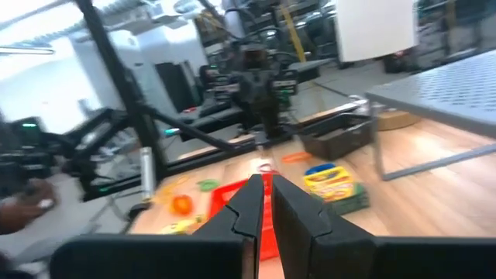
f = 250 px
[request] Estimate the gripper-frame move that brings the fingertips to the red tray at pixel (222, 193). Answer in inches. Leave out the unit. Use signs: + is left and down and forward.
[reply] 2, 7, 11
